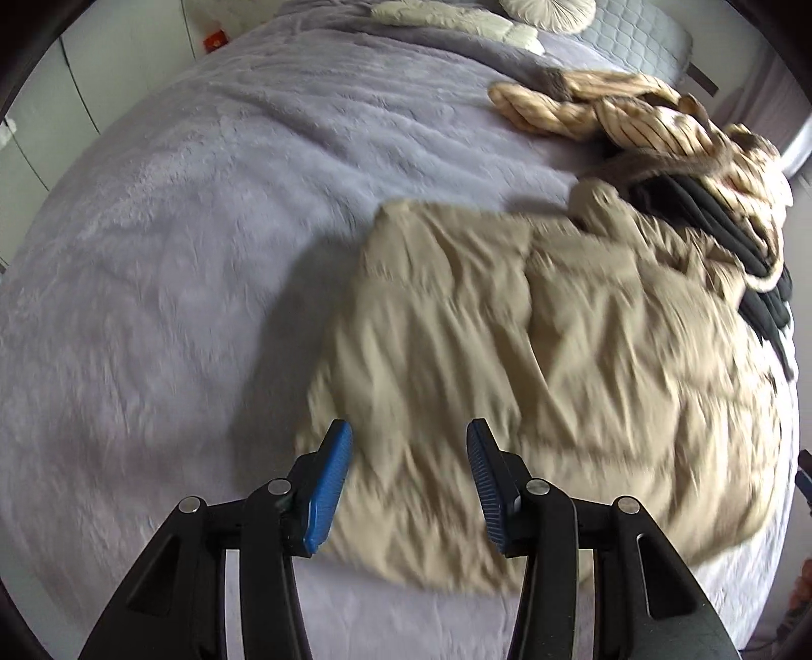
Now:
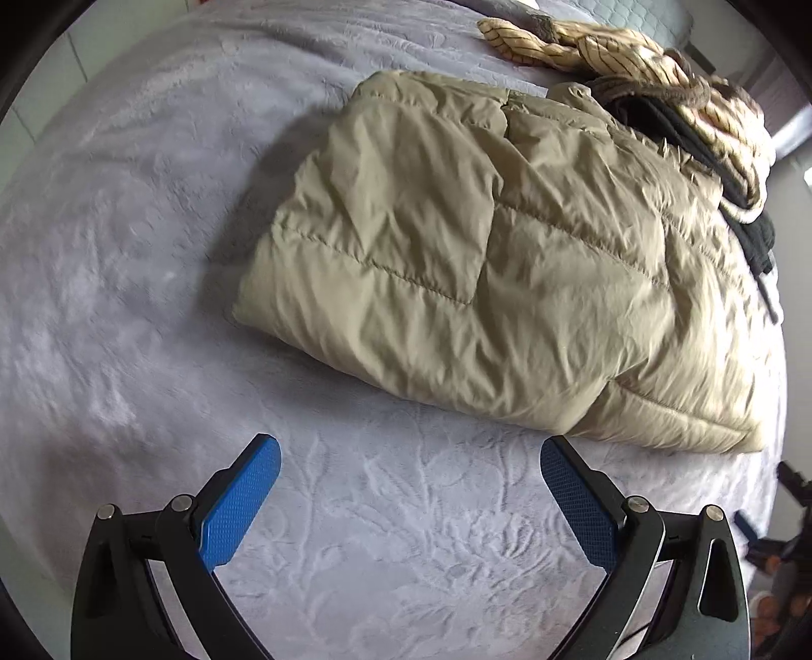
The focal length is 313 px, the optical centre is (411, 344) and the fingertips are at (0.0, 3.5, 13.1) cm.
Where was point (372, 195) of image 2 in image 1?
[389, 435]
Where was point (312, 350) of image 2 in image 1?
[348, 561]
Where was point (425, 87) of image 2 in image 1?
[439, 246]
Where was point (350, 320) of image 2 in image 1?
[376, 548]
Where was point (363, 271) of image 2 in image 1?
[385, 509]
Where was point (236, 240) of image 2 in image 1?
[257, 418]
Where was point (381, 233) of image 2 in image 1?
[399, 473]
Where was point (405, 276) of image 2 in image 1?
[422, 510]
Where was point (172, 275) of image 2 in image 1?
[201, 447]
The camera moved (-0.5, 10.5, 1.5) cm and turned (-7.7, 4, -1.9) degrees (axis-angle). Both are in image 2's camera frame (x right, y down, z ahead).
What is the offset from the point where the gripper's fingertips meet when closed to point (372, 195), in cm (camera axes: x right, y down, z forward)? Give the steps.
Match in image 1: (389, 435)
Lens distortion: too large to triangulate
Estimated depth ≈ 15.0 cm
Right of the camera ≈ -2.0 cm
Down from the camera ≈ -7.8 cm
Offset = (right, down, depth) − fingertips = (-2.0, -7.8, 15.0) − (0.0, 3.5, 13.1) = (-2.0, -11.3, 1.9) cm
Between the fingers? no
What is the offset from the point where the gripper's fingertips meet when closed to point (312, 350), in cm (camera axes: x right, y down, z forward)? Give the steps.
Match in image 1: (348, 561)
Lens distortion: too large to triangulate
Estimated depth ≈ 14.7 cm
Right of the camera ≈ -4.8 cm
Down from the camera ≈ 0.3 cm
Offset = (right, down, depth) − fingertips = (-4.8, 0.3, 14.7) − (0.0, 3.5, 13.1) = (-4.8, -3.2, 1.6) cm
Between the fingers? no
